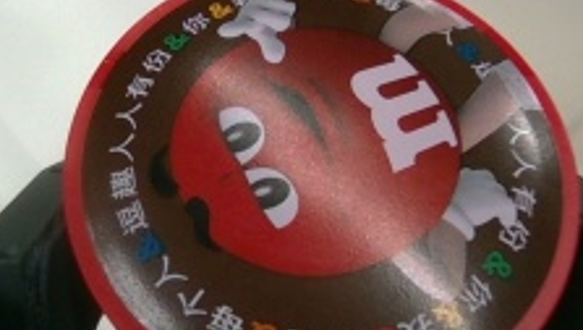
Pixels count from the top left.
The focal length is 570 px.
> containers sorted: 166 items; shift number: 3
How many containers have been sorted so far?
So far, 166 items have been sorted.
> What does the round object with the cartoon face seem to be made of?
It seems to be made of smooth, shiny printed metal or plastic.
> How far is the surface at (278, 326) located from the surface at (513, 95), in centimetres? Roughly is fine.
4 cm
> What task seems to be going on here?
Handling a round candy container
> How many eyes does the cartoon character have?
The cartoon character has two eyes.
